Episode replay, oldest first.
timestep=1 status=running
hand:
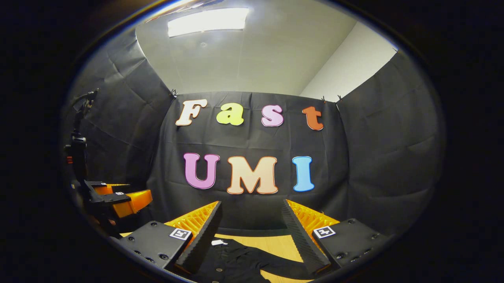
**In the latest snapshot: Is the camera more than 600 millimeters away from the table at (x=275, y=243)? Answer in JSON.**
{"result": false}

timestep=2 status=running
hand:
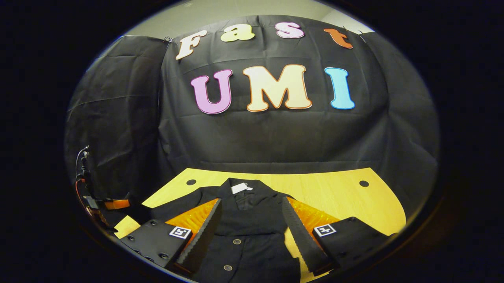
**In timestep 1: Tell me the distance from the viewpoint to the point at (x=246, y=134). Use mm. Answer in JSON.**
{"result_mm": 499}

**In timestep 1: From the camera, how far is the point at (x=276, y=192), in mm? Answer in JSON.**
{"result_mm": 483}

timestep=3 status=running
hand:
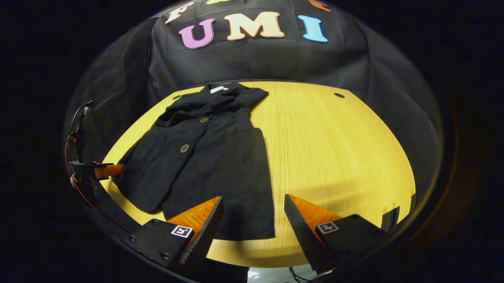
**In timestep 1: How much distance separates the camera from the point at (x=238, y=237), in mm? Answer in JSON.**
{"result_mm": 422}

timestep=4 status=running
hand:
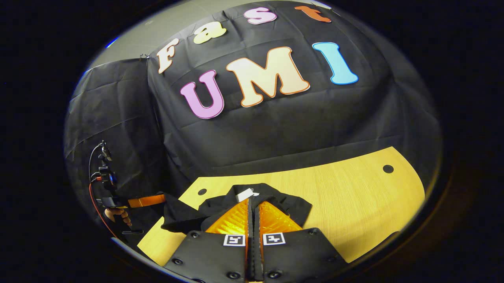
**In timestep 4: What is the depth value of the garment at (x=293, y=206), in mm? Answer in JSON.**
{"result_mm": 342}

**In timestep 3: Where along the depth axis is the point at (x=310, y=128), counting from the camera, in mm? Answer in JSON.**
{"result_mm": 283}

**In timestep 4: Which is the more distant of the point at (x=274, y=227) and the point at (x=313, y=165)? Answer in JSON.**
{"result": "point at (x=313, y=165)"}

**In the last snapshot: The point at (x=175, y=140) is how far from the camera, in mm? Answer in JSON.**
{"result_mm": 842}

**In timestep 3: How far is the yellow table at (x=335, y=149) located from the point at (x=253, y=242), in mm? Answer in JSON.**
{"result_mm": 244}

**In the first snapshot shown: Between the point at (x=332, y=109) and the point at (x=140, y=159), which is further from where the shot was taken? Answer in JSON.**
{"result": "point at (x=332, y=109)"}

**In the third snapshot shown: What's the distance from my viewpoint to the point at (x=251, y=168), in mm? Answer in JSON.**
{"result_mm": 216}

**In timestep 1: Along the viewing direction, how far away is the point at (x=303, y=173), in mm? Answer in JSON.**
{"result_mm": 521}

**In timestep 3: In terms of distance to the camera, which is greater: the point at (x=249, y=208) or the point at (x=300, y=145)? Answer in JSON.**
{"result": "point at (x=300, y=145)"}

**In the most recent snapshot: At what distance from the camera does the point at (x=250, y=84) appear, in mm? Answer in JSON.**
{"result_mm": 569}

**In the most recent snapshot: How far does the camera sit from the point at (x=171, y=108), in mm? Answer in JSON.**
{"result_mm": 753}

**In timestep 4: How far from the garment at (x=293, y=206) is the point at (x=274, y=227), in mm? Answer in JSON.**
{"result_mm": 303}

